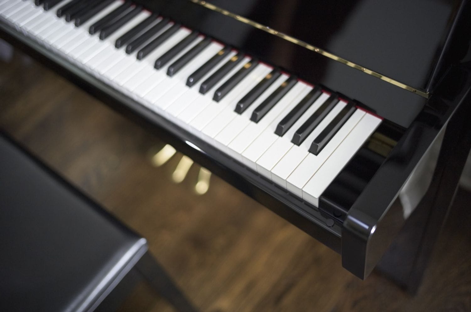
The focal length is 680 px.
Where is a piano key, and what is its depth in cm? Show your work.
Pixel: (339, 159)
Endpoints: (305, 199), (375, 116)
Apparent span = √((375 − 305)² + (199 − 116)²) = 109 px
Actual span ≈ 12.9 cm
Depth = focal length × actual span ÷ apparent span = 680 × 12.9 ÷ 109 = 80.5 cm
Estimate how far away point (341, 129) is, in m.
0.839
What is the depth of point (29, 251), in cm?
87.4
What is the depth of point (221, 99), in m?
0.907
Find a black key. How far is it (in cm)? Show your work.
Pixel: (314, 120)
Endpoints: (293, 143), (337, 95)
Apparent span = √((337 − 293)² + (143 − 95)²) = 65 px
Actual span ≈ 8.1 cm
Depth = focal length × actual span ÷ apparent span = 680 × 8.1 ÷ 65 = 84.7 cm
